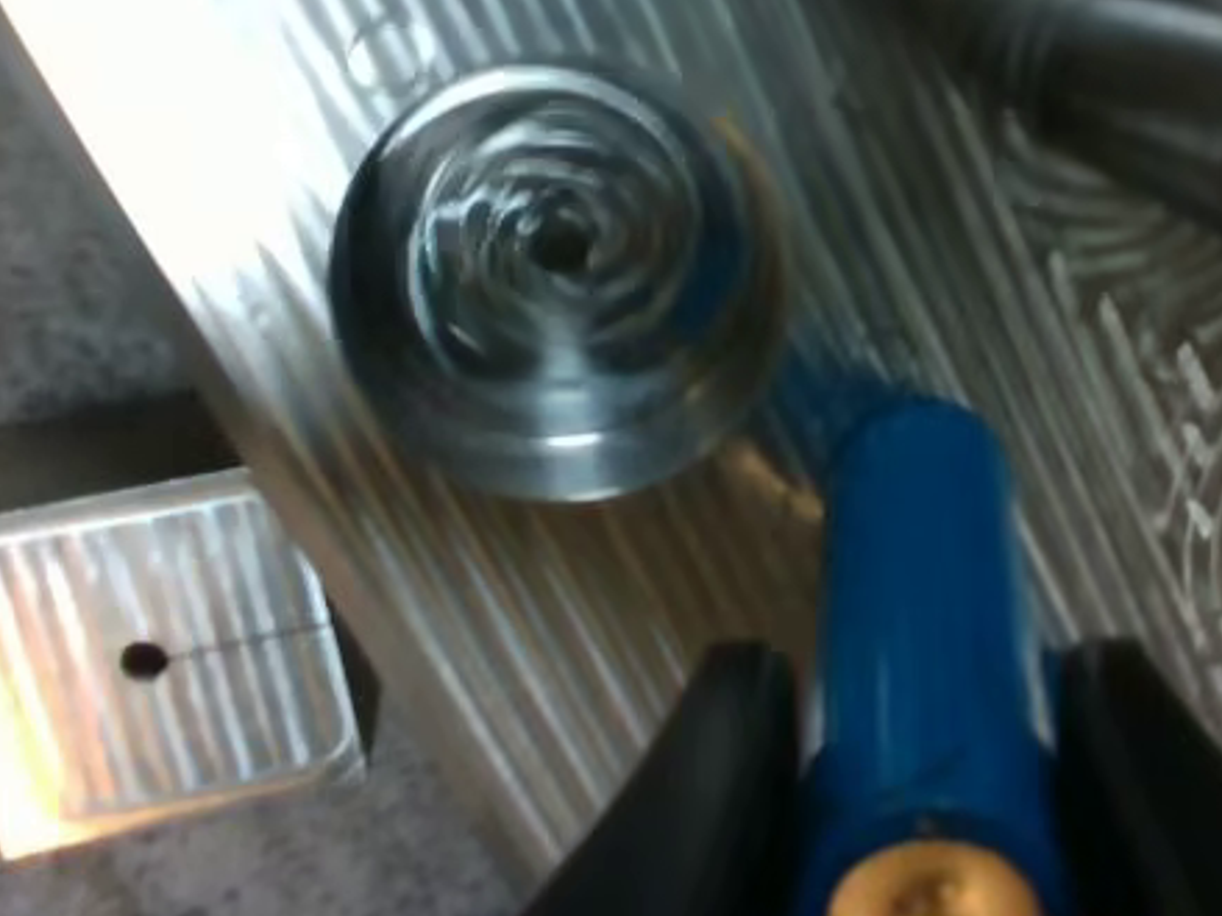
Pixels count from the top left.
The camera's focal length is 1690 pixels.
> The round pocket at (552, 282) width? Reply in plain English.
The round pocket at (552, 282) is approximately 4.0 cm in width.
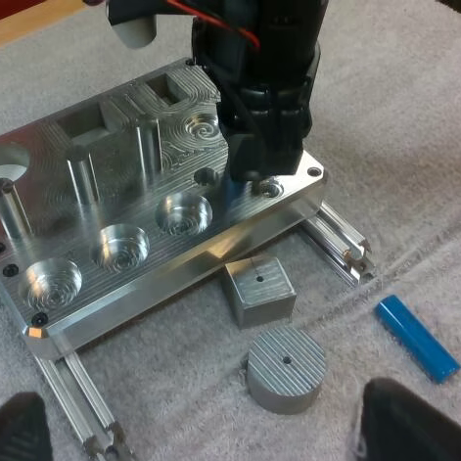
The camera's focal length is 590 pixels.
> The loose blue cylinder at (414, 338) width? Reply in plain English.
The loose blue cylinder at (414, 338) is approximately 1.8 cm in width.
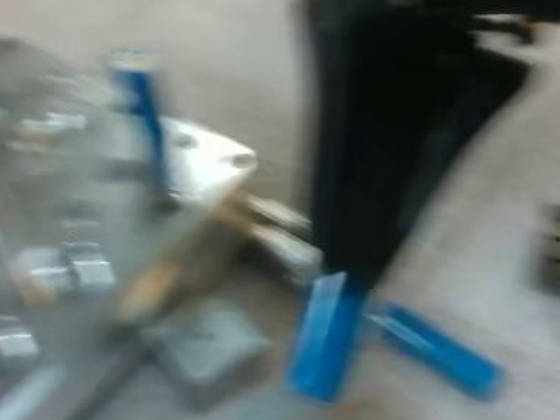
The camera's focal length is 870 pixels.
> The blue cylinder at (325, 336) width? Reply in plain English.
The blue cylinder at (325, 336) is approximately 1.6 cm in width.
